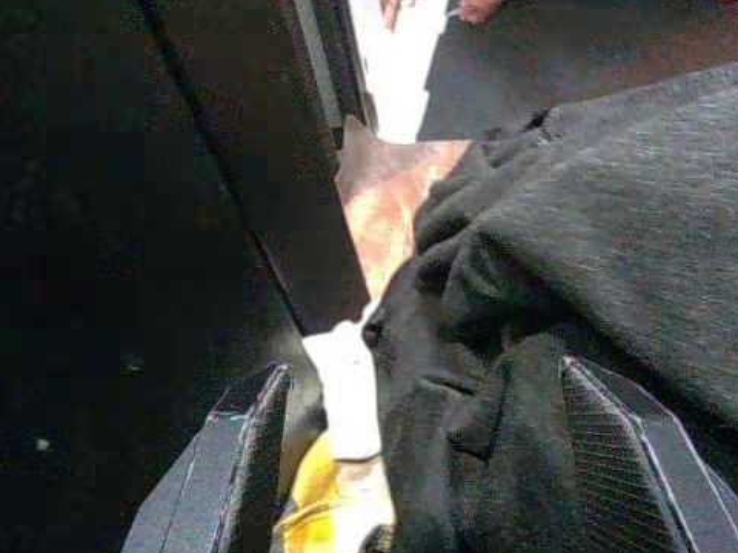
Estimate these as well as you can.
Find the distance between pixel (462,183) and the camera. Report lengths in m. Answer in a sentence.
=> From the viewpoint of this photo, pixel (462,183) is 0.278 metres away.
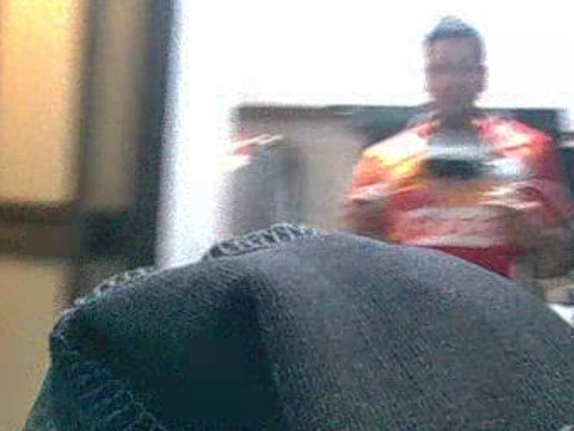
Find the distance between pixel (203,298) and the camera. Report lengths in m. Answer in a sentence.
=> From the viewpoint of this photo, pixel (203,298) is 0.087 metres away.
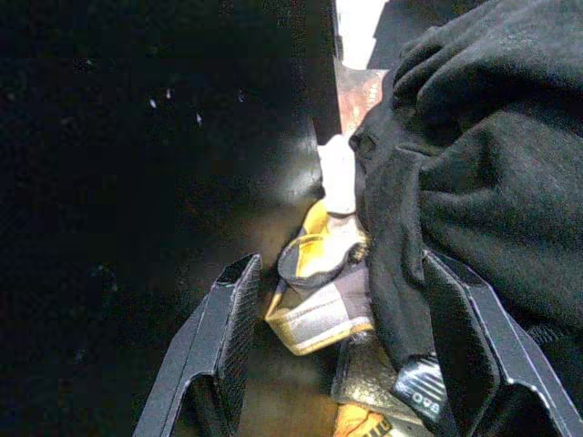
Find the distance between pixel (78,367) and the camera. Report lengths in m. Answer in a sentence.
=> From the viewpoint of this photo, pixel (78,367) is 0.096 metres away.
